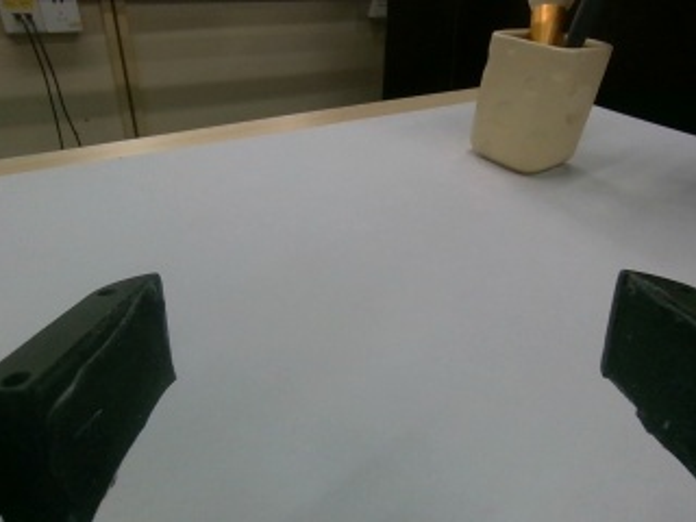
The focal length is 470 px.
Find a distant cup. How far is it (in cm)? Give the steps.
Position in the image: (536, 98)
Endpoints: (520, 170), (551, 47)
Span in the image = sqrt((551 - 520)**2 + (170 - 47)**2) = 127 px
True span ~ 10.1 cm
Distance from the camera = focal length * true span / span in the image = 470 * 10.1 / 127 = 37.4 cm
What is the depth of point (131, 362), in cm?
7.6
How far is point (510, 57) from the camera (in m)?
0.39
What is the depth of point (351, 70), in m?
1.81
